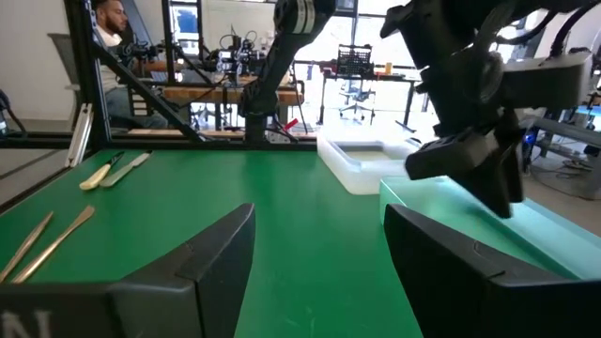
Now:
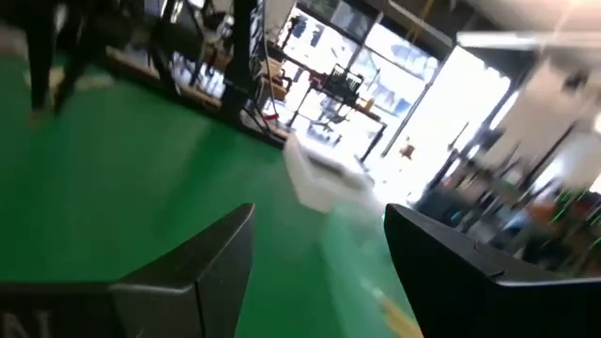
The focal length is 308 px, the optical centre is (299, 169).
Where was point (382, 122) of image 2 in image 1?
[408, 79]
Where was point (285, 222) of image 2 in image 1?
[342, 218]
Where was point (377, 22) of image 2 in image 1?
out of view
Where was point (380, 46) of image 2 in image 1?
[375, 7]
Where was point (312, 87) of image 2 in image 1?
[326, 78]
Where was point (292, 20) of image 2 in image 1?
hidden
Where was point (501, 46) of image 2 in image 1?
out of view
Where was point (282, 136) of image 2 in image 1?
[311, 138]
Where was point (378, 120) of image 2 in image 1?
[404, 79]
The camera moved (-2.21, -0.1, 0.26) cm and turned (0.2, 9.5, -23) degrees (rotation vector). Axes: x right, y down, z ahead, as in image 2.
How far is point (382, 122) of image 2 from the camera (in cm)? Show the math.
In image 1: (408, 79)
Lens distortion: small
Without the rotation = (408, 79) rotated by (-0.2, -9.5, 23) degrees = (379, 122)
Shift in x = 379 − 382 = -3 px, too small to triangulate
Depth ≈ 395.7 cm
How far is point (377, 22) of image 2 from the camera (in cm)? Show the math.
In image 1: out of view, so can't triangulate
Depth ≈ 363.9 cm
